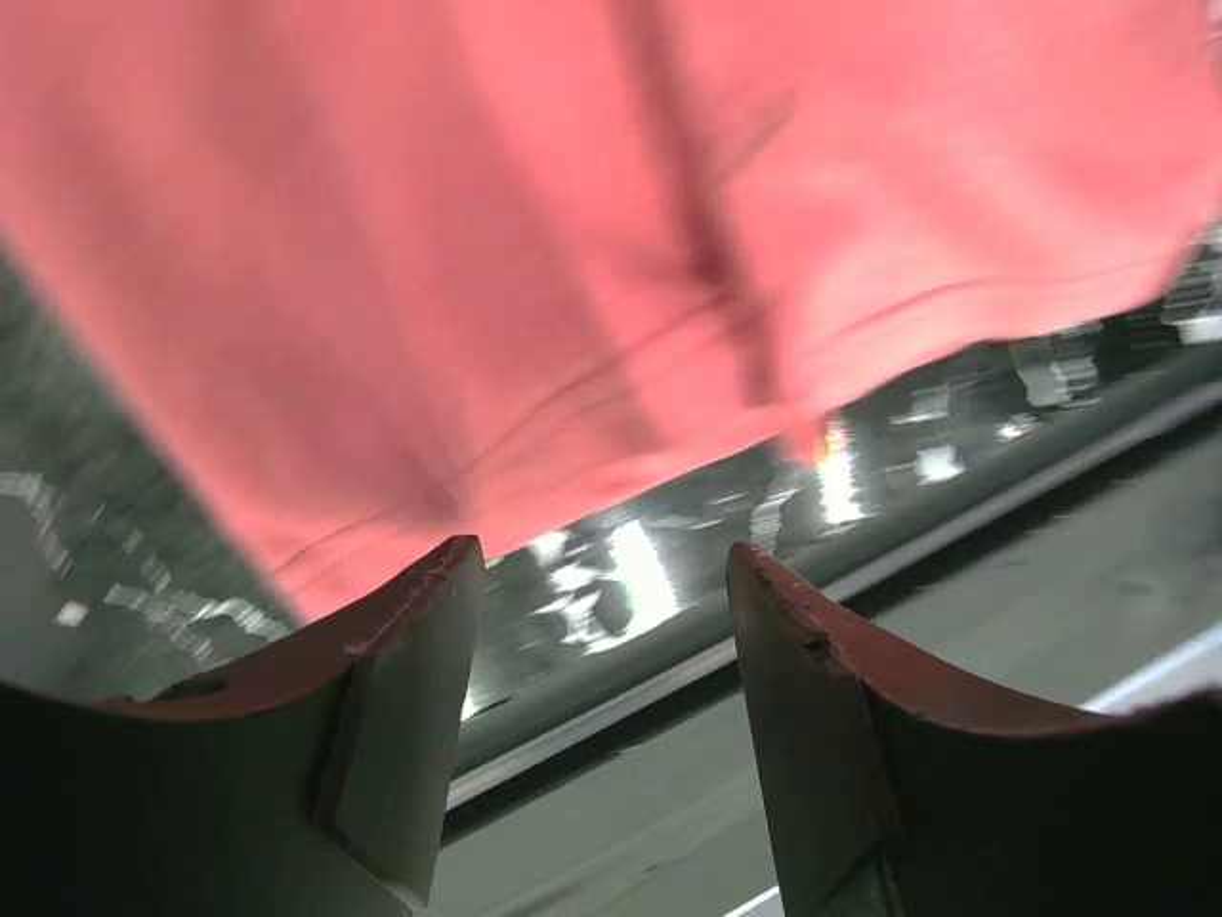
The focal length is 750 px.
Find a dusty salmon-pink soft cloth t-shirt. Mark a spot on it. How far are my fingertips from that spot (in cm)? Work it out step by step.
Where the fingertips would meet: at (604, 562), depth ≈ 14.9 cm
Dusty salmon-pink soft cloth t-shirt: at (422, 272), depth ≈ 13.8 cm
Forward = object depth - fingertip depth = 13.8 - 14.9 = -1.1 cm
Right of the fingertips ≈ -3.3 cm
Down from the fingertips ≈ -5.5 cm
Distance = sqrt(forward^2 + right^2 + down^2) = sqrt((-1.1)^2 + (-3.3)^2 + (-5.5)^2) = 6.5 cm
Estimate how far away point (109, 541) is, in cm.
15.0
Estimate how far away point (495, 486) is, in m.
0.162
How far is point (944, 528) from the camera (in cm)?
24.5
